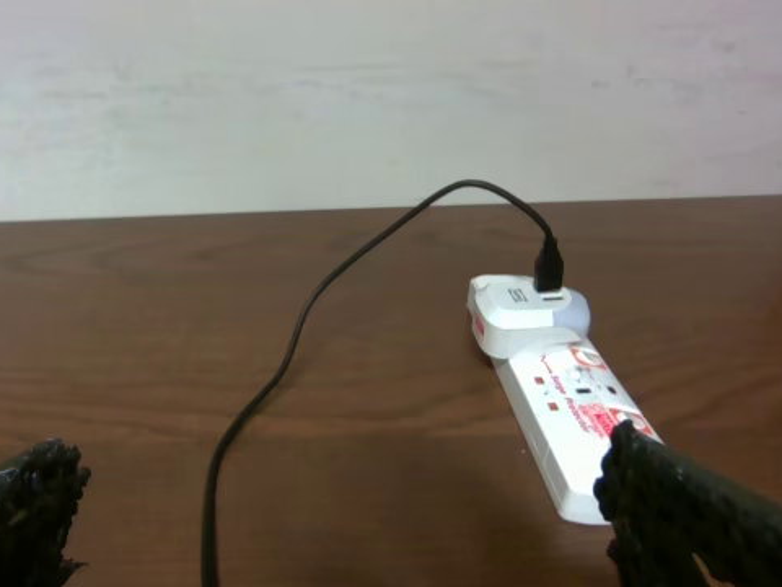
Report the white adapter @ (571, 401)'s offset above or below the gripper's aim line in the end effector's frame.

11.1cm down.

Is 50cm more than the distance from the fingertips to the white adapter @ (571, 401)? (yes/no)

Yes.

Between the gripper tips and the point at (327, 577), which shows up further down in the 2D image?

The point at (327, 577).

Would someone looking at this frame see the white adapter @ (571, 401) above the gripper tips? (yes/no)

Yes.

